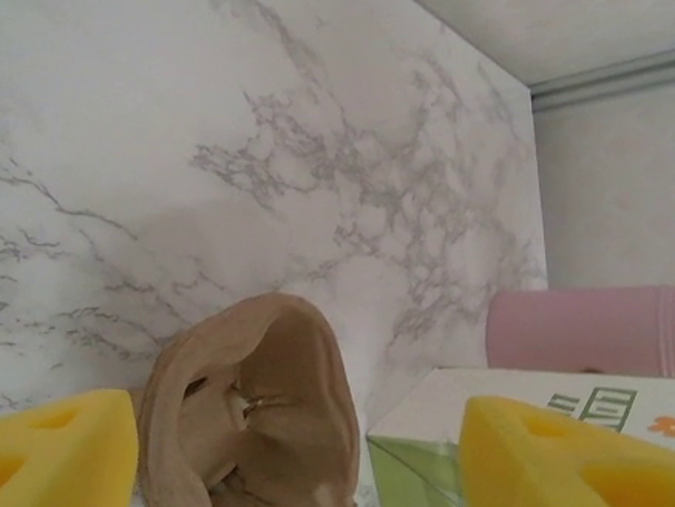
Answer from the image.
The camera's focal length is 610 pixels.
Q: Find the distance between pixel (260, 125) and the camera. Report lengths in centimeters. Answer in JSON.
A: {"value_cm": 31.7}
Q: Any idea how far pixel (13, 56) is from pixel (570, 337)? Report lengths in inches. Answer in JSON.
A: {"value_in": 18.0}
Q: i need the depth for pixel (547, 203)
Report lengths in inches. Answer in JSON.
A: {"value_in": 31.7}
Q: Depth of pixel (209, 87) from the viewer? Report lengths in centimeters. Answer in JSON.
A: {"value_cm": 28.8}
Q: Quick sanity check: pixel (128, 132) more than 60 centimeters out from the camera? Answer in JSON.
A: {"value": false}
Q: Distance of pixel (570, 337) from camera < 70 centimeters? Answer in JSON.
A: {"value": true}
